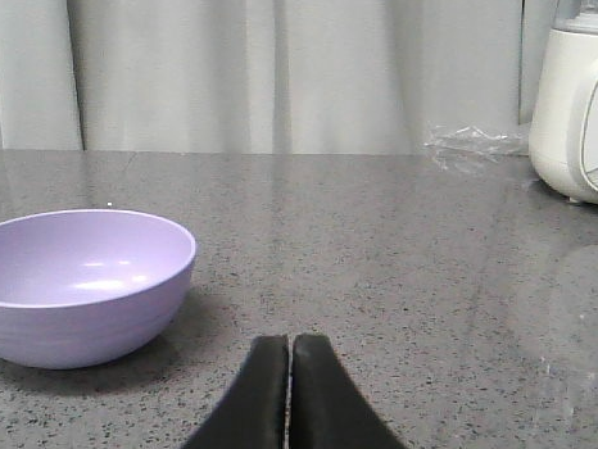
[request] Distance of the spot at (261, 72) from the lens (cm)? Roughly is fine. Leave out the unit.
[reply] 79
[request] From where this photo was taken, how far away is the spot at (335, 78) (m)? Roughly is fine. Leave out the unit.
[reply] 0.79
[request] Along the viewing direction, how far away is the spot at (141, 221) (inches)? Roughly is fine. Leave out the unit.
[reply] 16
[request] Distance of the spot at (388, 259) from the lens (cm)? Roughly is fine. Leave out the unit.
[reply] 50
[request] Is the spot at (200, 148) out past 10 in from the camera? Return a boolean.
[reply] True
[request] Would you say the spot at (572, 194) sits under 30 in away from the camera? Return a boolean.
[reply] True
